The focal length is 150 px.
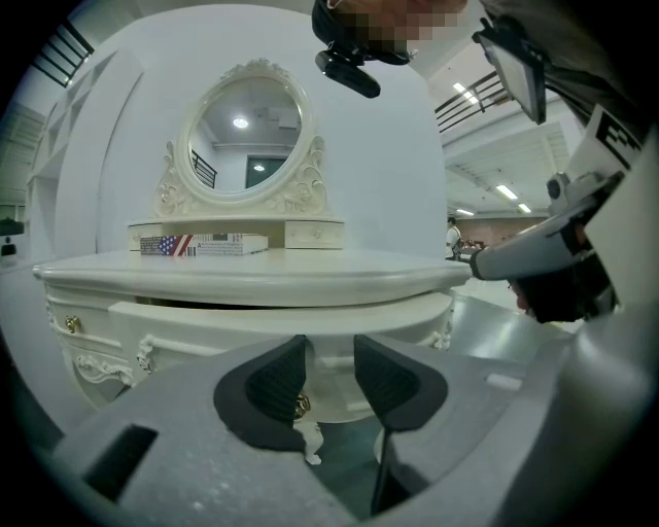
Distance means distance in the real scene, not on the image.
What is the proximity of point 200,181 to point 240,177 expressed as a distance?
3.76m

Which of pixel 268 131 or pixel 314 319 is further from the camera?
pixel 268 131

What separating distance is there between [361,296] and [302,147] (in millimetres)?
578

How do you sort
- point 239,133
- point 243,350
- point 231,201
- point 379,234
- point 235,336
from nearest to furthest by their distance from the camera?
point 243,350 < point 235,336 < point 231,201 < point 379,234 < point 239,133

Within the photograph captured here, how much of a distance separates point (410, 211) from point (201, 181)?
0.89 metres

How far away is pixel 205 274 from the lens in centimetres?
12.2

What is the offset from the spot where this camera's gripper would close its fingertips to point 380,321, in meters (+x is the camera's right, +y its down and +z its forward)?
(0.035, -0.001, 0.016)

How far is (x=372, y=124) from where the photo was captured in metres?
0.58

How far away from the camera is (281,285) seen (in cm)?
13.0

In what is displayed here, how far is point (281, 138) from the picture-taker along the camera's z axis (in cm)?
335.2

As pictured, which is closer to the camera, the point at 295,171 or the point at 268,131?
the point at 295,171

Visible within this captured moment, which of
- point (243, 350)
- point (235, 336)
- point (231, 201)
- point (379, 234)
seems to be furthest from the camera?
point (379, 234)

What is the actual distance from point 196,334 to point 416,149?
40.86 inches

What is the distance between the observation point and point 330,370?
112 mm

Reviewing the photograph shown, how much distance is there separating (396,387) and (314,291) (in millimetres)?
94

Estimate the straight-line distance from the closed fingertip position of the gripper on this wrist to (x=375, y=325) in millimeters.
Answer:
32

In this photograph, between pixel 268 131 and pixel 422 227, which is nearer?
pixel 422 227

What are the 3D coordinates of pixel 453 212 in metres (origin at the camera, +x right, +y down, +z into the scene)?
(4.163, -1.647, 4.317)

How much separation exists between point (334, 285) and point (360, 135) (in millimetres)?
739

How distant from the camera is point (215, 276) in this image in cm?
12.3

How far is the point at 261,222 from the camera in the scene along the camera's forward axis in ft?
1.30

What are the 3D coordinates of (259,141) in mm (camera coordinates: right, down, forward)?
(-1830, -3122, 3246)

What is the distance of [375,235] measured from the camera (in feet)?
2.11

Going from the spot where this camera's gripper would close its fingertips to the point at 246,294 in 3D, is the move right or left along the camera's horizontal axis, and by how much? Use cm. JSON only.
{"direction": "left", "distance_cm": 8.2}

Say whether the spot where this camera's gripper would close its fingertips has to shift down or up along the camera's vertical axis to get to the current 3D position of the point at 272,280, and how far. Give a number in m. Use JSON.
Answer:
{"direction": "up", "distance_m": 0.036}

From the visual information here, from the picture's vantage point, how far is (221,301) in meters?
0.12

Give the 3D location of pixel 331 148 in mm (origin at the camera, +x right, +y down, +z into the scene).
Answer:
(3, -459, 552)
